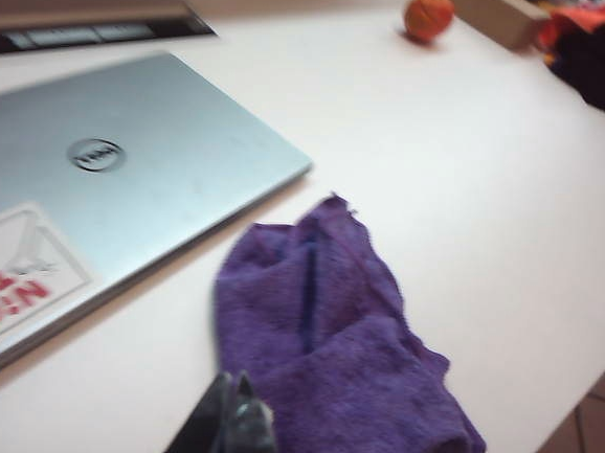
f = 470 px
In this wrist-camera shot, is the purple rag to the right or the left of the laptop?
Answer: Right
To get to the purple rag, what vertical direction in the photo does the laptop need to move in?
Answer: Down
